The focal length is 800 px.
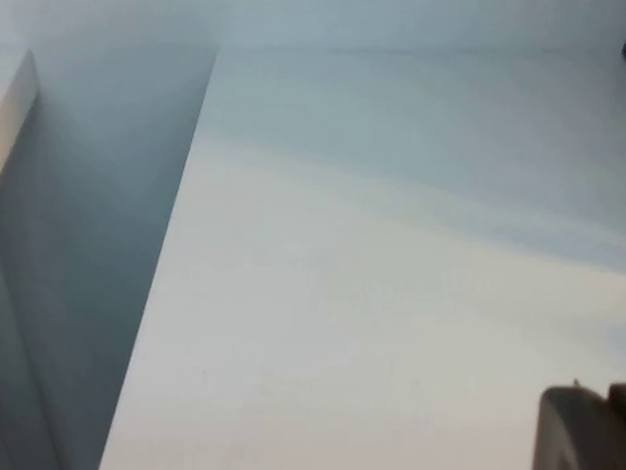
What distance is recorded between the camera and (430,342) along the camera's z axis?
1.142ft

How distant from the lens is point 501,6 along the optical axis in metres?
0.546

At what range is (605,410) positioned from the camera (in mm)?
102

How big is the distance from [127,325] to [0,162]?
0.260 meters

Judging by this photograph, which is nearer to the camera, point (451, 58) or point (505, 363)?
point (505, 363)

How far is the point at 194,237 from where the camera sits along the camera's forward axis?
1.311ft

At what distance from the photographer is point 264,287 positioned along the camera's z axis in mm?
372

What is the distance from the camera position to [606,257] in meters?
0.399

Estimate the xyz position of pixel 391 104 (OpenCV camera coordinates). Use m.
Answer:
(0.049, -0.082, 0.508)

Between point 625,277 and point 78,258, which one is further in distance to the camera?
point 78,258

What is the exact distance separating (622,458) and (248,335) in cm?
26.5

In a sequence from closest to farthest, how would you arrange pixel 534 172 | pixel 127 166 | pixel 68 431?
pixel 534 172 → pixel 127 166 → pixel 68 431

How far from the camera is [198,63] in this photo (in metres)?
0.567

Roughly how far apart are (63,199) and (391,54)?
0.920 feet

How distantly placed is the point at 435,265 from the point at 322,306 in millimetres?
63

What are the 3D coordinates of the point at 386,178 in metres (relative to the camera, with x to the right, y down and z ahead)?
(0.040, -0.031, 0.446)

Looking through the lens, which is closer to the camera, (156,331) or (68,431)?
(156,331)

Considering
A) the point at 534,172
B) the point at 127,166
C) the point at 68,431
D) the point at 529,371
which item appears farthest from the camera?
the point at 68,431

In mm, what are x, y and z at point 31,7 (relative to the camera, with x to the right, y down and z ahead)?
(-190, -154, 541)

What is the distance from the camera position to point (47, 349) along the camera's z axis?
2.408 feet

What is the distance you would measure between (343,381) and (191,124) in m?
0.319

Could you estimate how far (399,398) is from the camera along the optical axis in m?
0.323
